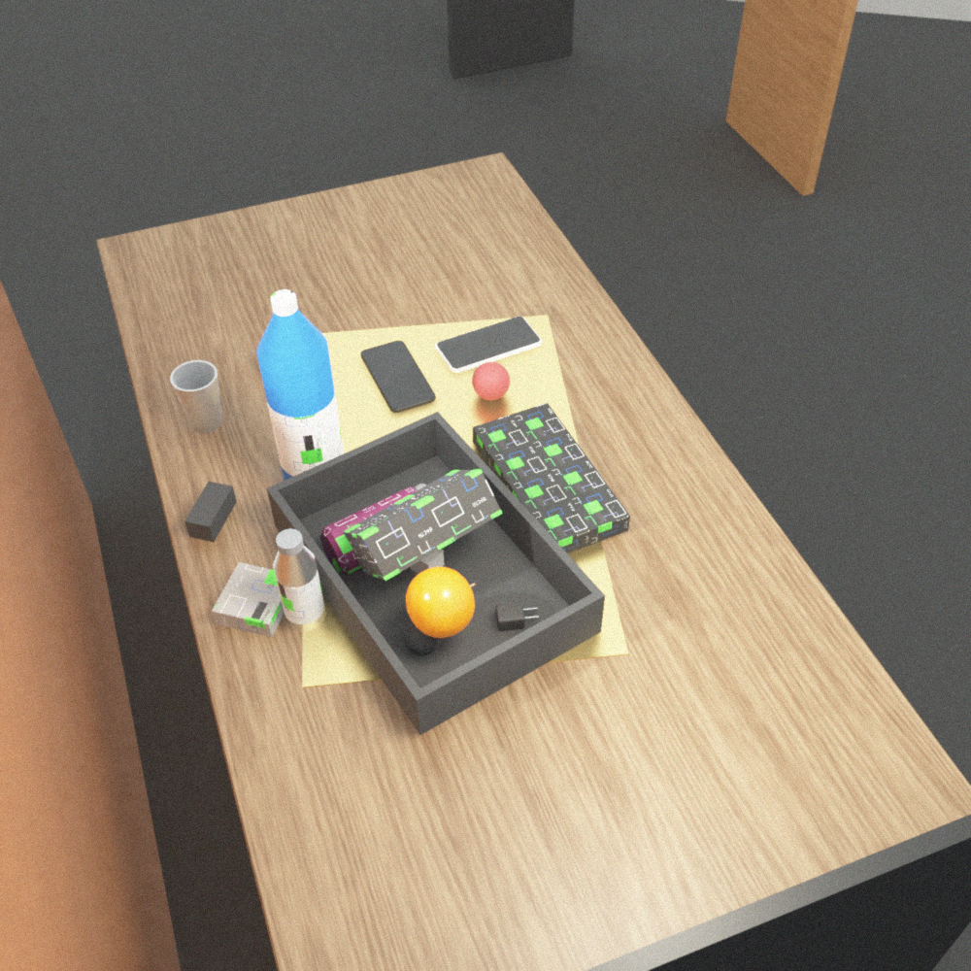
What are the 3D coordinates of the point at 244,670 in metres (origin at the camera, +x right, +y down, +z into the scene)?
(-0.292, 0.223, 1.352)

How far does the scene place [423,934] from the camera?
113.5 cm

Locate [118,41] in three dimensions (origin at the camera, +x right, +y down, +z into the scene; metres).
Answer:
(-1.257, -1.524, 3.838)

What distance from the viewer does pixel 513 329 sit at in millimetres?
1763

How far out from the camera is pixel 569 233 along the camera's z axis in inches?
119.87

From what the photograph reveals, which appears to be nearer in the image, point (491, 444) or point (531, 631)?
point (531, 631)

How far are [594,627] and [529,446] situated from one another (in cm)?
30.6

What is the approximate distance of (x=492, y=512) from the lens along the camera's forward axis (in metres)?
1.363

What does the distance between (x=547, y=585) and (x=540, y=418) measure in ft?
0.904

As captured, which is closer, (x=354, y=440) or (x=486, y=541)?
(x=486, y=541)

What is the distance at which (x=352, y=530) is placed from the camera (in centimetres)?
137.5

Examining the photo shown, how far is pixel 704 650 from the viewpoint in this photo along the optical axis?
4.475ft

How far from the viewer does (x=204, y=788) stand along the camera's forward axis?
1942mm

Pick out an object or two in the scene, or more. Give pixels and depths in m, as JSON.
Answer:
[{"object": "phone", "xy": [397, 376], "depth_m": 1.692}]

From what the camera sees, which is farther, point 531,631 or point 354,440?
point 354,440

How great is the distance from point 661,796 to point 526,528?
14.58 inches

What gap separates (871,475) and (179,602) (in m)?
1.480

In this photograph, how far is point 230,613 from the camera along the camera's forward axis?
1375 mm
